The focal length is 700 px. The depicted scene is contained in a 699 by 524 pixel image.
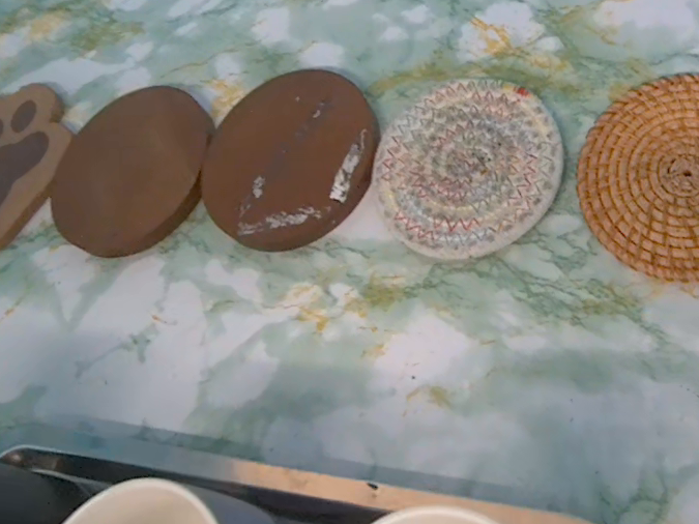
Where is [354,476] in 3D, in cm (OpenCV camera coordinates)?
(0.7, 9.1, 33.5)

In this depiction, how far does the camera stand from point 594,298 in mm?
315

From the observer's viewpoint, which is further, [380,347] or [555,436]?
[380,347]

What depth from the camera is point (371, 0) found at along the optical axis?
17.56 inches

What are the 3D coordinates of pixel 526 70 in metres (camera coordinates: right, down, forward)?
(0.104, -0.103, 0.377)

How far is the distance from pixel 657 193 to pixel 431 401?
14.3 centimetres

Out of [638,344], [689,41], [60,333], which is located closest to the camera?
[638,344]

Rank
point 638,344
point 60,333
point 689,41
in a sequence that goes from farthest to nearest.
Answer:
point 60,333, point 689,41, point 638,344

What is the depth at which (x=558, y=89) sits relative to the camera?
364mm

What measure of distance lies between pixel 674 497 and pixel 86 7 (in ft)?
1.704

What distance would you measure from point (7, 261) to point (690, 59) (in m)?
0.429

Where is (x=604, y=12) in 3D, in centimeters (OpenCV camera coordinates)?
(14.8, -13.5, 36.9)

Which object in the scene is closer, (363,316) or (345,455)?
(345,455)

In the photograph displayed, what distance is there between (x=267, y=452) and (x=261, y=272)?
0.091 metres

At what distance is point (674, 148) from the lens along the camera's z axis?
318mm

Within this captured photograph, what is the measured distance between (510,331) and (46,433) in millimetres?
247

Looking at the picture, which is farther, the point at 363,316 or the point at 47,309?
the point at 47,309

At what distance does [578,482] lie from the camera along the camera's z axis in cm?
29.1

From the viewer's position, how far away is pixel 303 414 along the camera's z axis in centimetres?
35.7

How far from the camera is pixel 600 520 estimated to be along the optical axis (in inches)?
11.09

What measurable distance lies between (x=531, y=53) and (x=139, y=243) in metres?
0.252

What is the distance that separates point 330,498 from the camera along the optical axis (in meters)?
0.324

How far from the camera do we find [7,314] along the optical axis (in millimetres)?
467
